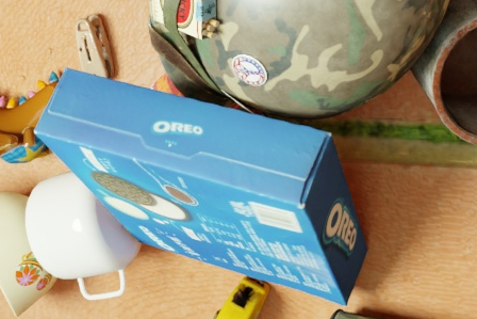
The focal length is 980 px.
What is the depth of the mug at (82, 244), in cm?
85.3
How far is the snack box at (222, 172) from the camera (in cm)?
72.7
